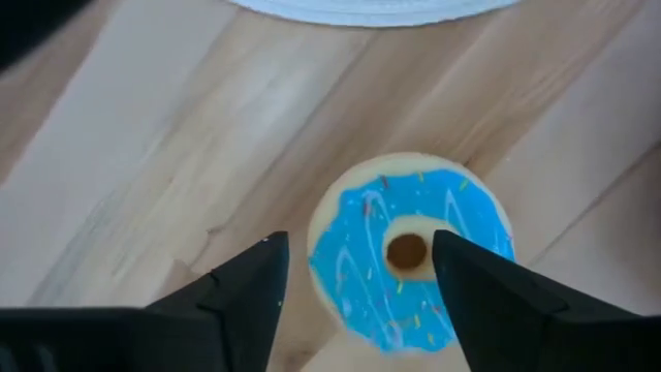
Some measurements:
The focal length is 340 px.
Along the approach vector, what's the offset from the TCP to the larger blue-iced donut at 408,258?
Something like 1.6 centimeters.
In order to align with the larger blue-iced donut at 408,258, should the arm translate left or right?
For the larger blue-iced donut at 408,258, it's right.
